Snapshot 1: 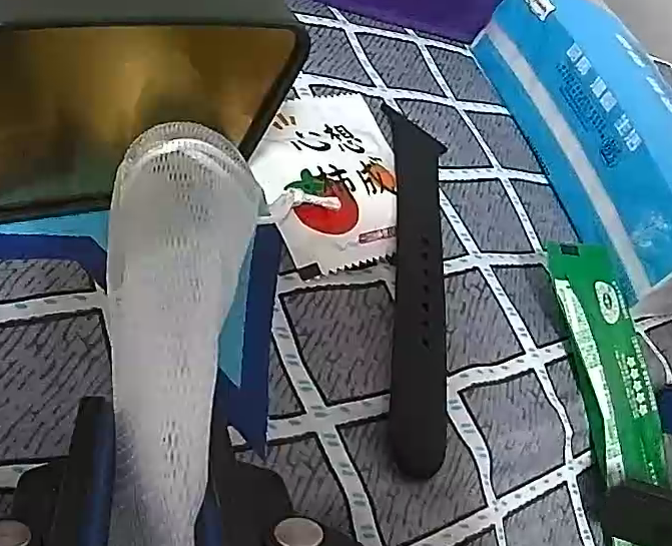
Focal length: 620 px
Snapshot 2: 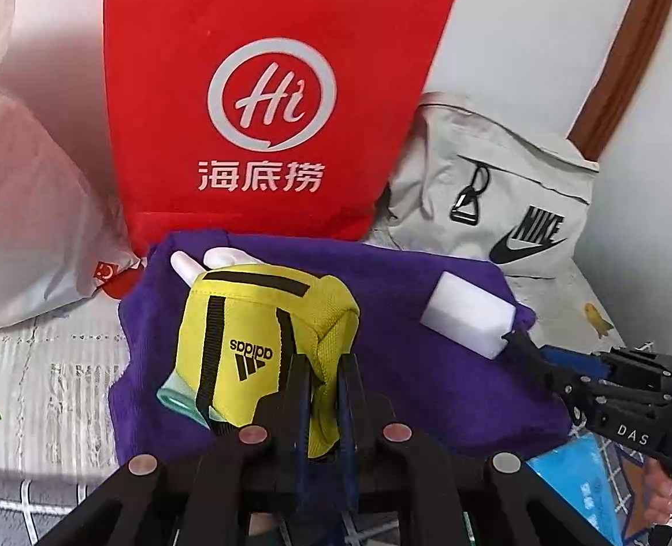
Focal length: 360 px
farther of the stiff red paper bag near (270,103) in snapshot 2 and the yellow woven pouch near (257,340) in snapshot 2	The stiff red paper bag
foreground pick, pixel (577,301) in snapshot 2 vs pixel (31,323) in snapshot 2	Pixel (31,323) in snapshot 2
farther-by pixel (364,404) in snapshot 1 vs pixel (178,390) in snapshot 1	4.7 cm
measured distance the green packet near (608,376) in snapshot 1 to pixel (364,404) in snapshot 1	10.2 cm
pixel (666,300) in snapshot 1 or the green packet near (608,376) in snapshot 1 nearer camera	The green packet near (608,376) in snapshot 1
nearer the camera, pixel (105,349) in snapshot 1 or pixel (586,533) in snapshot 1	Pixel (105,349) in snapshot 1
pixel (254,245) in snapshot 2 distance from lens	28.8 cm
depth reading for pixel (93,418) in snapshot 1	10.0 cm
